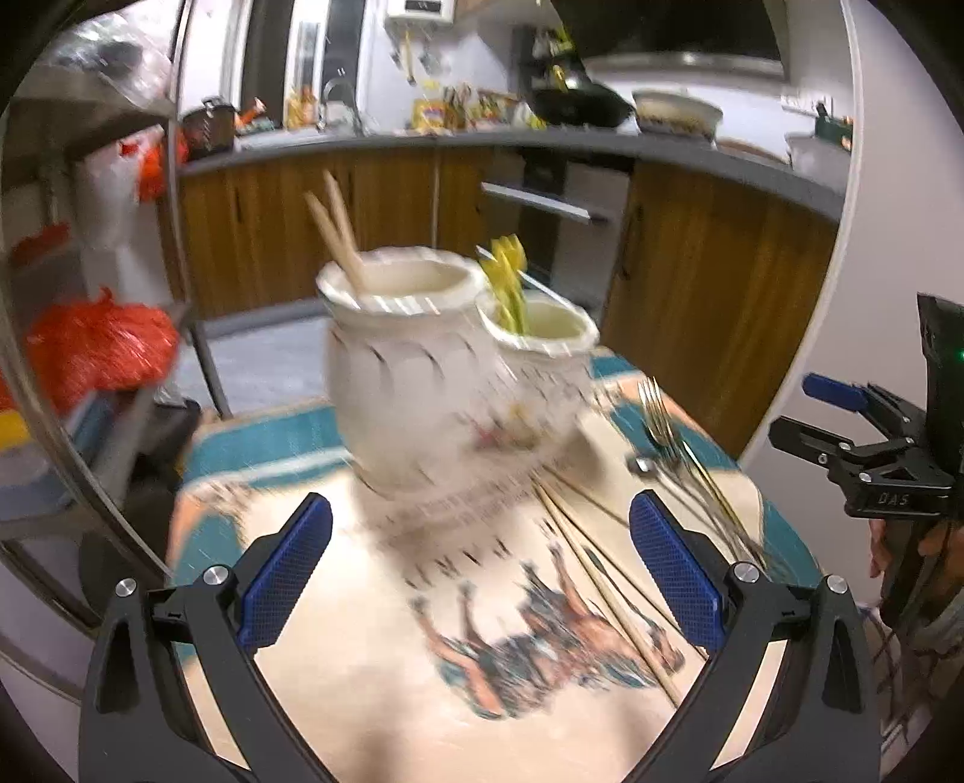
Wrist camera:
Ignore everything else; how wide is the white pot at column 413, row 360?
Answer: 3.4 inches
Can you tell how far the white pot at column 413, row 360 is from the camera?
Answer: 6.3 inches
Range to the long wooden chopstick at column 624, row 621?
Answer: 6.5 inches
